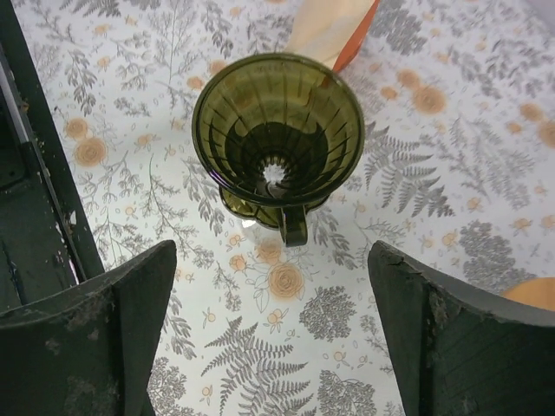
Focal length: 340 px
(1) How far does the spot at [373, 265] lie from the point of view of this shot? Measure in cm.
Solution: 14.5
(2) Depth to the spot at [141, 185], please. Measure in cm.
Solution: 41.5
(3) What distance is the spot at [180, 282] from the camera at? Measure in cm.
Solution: 38.2
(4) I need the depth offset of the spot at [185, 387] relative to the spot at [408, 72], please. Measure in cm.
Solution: -12.5
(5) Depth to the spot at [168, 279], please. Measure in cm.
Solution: 13.9
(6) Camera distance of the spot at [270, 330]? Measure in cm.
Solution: 37.0
